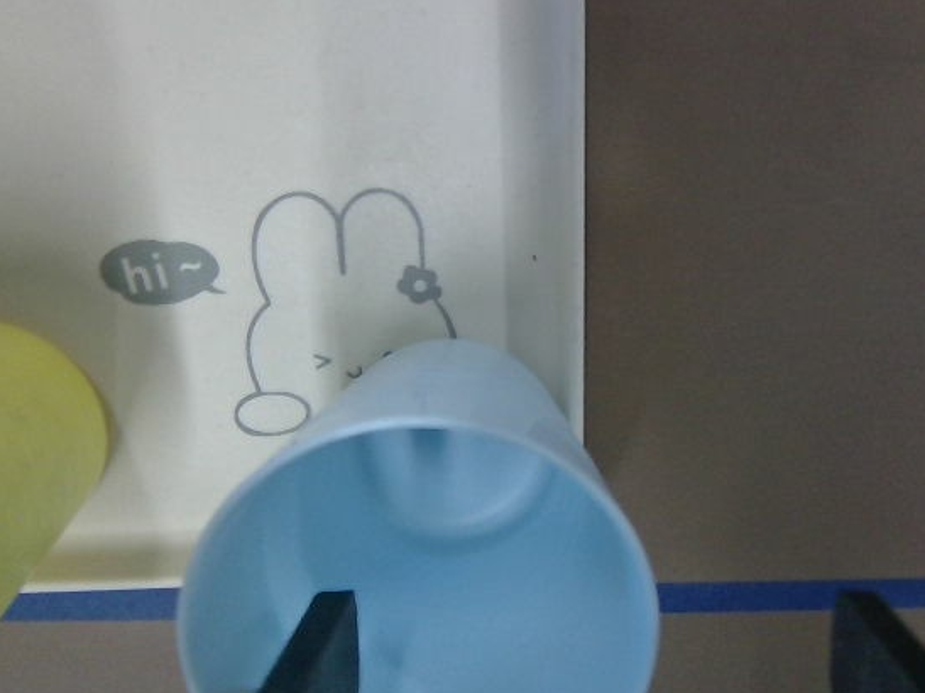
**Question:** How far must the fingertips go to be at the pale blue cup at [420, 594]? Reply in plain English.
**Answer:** The pale blue cup at [420, 594] sits 5.0cm from the gripper's fingertips.

